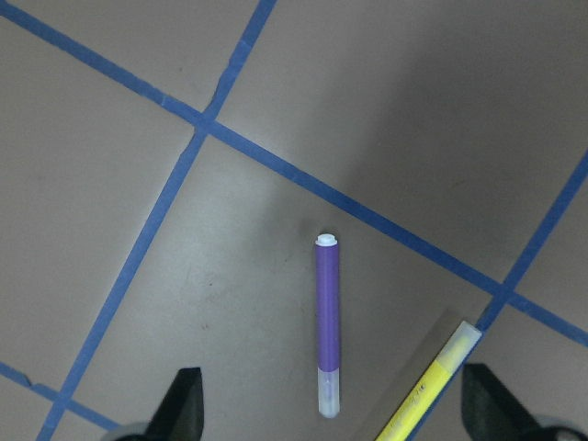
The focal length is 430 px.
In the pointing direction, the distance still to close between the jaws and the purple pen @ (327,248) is 13.3 cm.
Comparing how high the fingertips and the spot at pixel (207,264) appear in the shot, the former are lower.
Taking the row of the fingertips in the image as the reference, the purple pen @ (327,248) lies above it.
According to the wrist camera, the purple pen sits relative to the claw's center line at 2.5 cm up.
